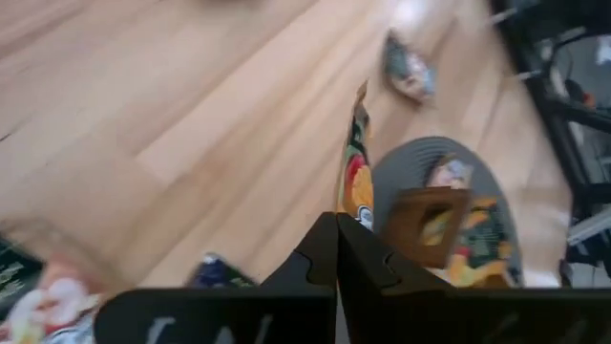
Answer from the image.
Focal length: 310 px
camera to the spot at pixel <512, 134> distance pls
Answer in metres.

approx. 0.464 m

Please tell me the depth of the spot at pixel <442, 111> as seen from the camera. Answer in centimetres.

approx. 34.9 cm

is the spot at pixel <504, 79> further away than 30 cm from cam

yes

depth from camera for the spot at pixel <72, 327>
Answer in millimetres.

approx. 131 mm

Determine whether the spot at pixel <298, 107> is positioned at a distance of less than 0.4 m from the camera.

yes

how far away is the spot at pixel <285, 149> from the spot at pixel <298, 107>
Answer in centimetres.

approx. 3.4 cm

